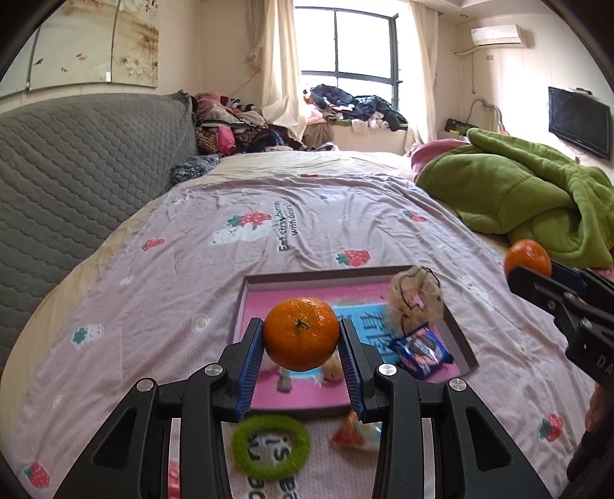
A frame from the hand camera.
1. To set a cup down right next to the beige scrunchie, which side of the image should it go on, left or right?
right
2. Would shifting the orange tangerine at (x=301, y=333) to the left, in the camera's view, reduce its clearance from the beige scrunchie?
no
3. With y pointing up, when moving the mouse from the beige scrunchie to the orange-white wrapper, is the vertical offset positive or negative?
negative
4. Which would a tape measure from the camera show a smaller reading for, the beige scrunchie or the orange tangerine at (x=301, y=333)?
the orange tangerine
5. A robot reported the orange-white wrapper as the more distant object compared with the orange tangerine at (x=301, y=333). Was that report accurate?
yes
